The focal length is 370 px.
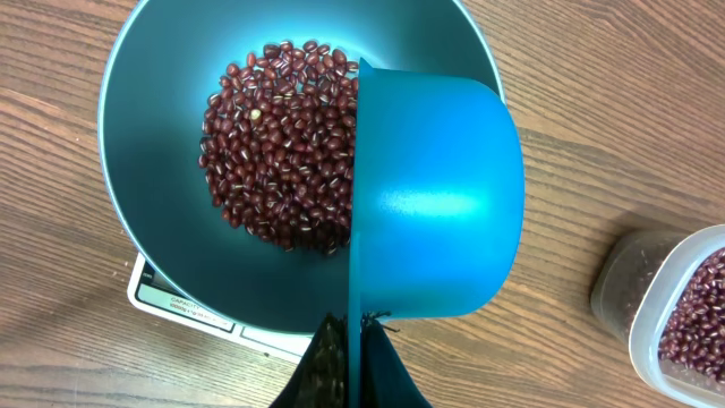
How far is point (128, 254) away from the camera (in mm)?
251

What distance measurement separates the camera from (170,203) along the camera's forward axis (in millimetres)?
174

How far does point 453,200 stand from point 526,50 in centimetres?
21.5

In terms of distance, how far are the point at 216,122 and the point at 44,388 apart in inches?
9.38

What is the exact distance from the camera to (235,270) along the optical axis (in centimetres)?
18.7

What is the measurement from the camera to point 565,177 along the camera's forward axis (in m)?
0.277

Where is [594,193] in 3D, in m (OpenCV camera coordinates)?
(0.181, -0.007, 0.282)

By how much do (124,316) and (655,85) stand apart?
42.4 cm

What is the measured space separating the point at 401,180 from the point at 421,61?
116mm

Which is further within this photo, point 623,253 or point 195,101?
point 623,253

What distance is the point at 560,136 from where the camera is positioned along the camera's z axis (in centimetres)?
27.1

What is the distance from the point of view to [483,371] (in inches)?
11.75

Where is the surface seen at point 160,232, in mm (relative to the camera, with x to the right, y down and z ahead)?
(-88, 13, 162)

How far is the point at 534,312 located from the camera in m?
0.294

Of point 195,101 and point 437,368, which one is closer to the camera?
point 195,101

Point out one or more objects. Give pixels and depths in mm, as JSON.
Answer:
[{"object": "small blue plastic scoop", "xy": [436, 204], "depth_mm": 95}]

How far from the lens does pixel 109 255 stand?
0.249 m

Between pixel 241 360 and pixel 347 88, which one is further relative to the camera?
pixel 241 360
